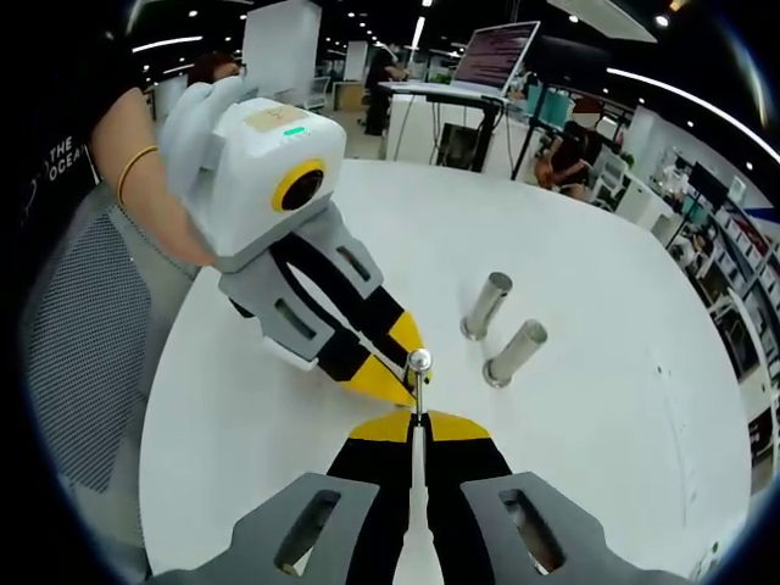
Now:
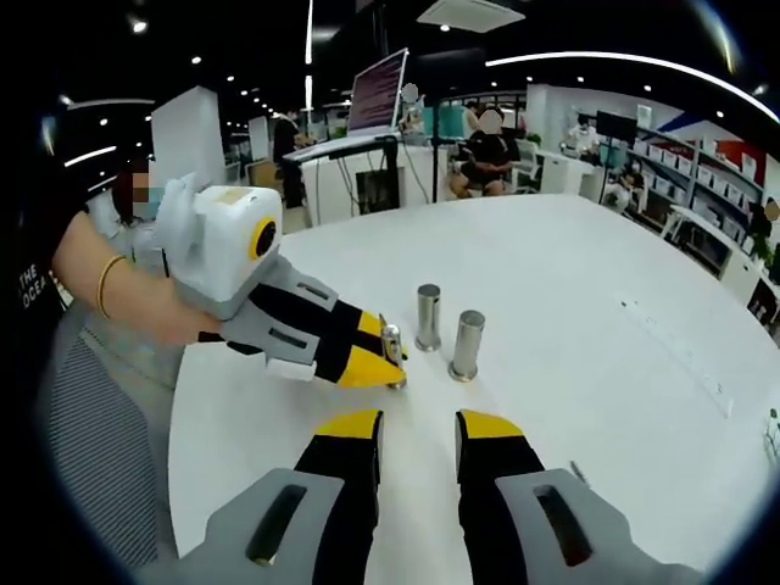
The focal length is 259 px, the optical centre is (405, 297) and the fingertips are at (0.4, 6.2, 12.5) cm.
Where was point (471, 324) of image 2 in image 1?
[532, 338]
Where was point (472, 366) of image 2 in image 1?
[507, 375]
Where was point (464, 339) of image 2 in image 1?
[517, 348]
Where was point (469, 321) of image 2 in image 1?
[533, 334]
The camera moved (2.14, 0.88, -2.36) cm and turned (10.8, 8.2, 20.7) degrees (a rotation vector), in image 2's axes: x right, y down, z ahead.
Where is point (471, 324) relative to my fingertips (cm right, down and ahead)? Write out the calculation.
In image 1: (532, 338)
Lens distortion: too large to triangulate
Depth ~ 17.9 cm
Right of the camera = (x - centre x) * depth / focal length = (471 - 405) * 17.9 / 259 = 4.6 cm
Down from the camera = (y - centre y) * depth / focal length = (324 - 297) * 17.9 / 259 = 1.9 cm
From the fingertips = (right, down, depth) - fingertips = (4.6, 1.9, 17.9) - (0.4, 6.2, 12.5) = (4.2, -4.3, 5.4) cm
Would closing now pinch that exact spot? no
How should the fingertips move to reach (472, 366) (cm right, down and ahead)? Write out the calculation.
In image 1: (507, 375)
Lens distortion: too large to triangulate
Depth ~ 20.6 cm
Right of the camera ~ 5.5 cm
Down from the camera ~ 5.7 cm
From the fingertips = (right, down, depth) - fingertips = (5.5, 5.7, 20.6) - (0.4, 6.2, 12.5) = (5.1, -0.5, 8.1) cm
Would closing now pinch that exact spot? no
